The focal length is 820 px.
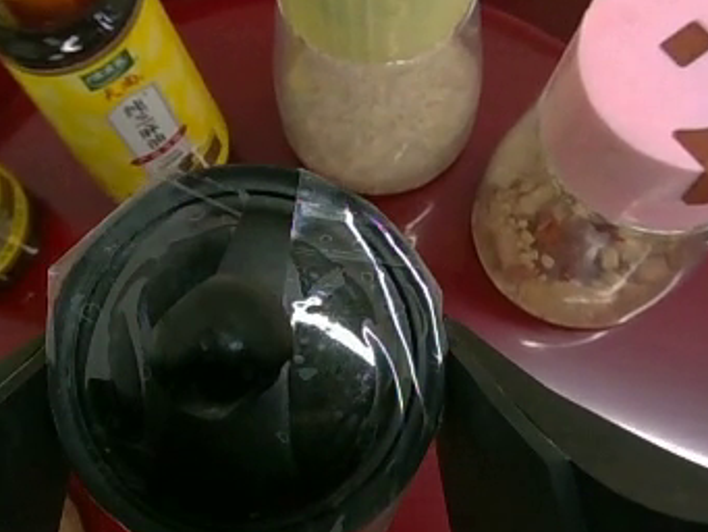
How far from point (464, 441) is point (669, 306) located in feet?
0.497

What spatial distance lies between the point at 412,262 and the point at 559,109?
59 millimetres

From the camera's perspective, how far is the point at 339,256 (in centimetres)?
12.6

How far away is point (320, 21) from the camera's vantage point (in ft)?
0.587

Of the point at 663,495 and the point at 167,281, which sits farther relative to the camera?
the point at 167,281

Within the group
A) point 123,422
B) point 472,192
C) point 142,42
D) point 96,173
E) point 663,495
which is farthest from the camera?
point 472,192

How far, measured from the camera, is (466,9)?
189 mm

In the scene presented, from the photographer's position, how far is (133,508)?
0.384ft

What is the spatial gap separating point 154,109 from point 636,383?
15.8cm

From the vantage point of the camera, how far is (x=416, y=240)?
260mm

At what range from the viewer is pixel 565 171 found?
0.581 feet

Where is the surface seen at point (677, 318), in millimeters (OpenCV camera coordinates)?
(95, 15, 251)

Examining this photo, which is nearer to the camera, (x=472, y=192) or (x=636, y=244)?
(x=636, y=244)

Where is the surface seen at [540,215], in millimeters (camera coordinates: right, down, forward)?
(45, -12, 202)

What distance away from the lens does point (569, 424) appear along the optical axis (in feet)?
0.318

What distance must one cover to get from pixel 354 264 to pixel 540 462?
4.9 cm

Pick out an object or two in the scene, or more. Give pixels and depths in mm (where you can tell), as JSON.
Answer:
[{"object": "pink-lidded bottle", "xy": [652, 138], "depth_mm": 152}, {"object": "clear glass jar", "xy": [248, 343]}]

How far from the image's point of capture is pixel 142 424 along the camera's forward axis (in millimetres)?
117
